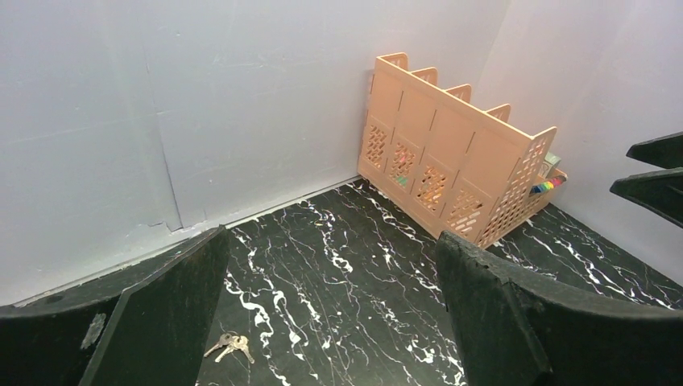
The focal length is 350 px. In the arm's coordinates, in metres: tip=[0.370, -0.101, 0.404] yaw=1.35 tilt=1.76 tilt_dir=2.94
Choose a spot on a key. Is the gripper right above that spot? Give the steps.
Key: at (224, 341)
Where the gripper would land: below the picture
Gap right in the picture ≈ -0.116 m
Gap up in the picture ≈ 0.147 m
Picture right, in the arm's axes = (cos(yaw), sin(yaw)) = (cos(1.35), sin(1.35)) = (0.219, 0.976)
Picture up, in the arm's axes = (-sin(yaw), cos(yaw)) = (-0.976, 0.219)
Move = gap right × picture right + gap up × picture up = -0.116 × (0.219, 0.976) + 0.147 × (-0.976, 0.219) = (-0.169, -0.081) m
Target = tip + move = (0.370, -0.101) + (-0.169, -0.081) = (0.201, -0.182) m
Length of the move = √((-0.169)² + (-0.081)²) = 0.187 m
Lined up (within 0.02 m)? 0.187 ≥ 0.02, so no
